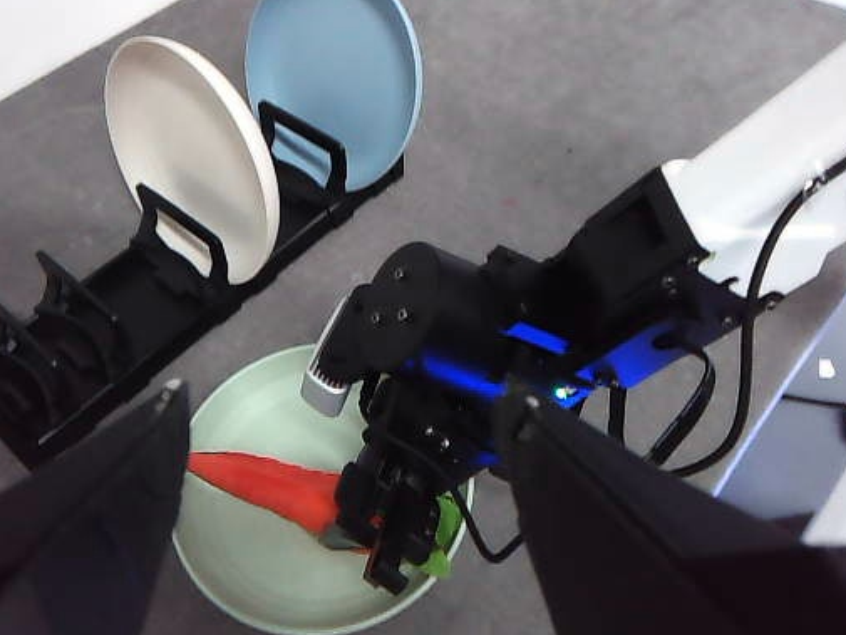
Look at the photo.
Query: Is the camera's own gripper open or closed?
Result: The gripper is open, with its two dark fingers spread apart.
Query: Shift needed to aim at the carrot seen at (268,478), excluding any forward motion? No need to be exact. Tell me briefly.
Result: The move is 5 cm left and 25 cm down.
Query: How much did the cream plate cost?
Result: Can't tell from the photo
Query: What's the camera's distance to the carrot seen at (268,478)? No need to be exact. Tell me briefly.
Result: Looks like 51 cm.
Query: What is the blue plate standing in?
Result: A black rack
